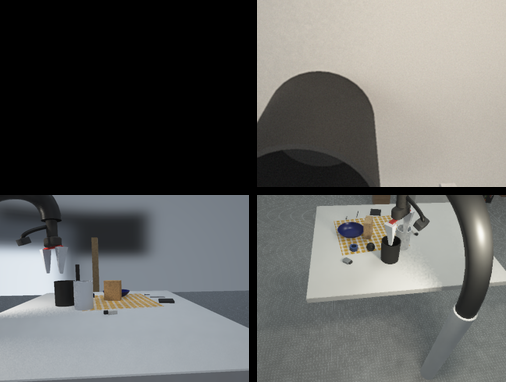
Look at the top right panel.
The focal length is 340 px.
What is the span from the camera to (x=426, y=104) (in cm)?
27.4

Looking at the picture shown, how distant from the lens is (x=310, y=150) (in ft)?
0.92

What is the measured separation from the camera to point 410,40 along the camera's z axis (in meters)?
0.25

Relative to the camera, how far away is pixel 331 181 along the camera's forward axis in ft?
0.88

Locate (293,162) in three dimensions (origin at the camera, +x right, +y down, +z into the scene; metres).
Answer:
(-0.073, 0.057, 0.279)

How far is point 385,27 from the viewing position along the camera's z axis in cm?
24.7

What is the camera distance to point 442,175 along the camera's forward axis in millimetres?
304

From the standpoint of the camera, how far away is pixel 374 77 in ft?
0.86

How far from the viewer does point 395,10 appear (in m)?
0.24

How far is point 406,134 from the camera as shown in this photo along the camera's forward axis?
0.28m
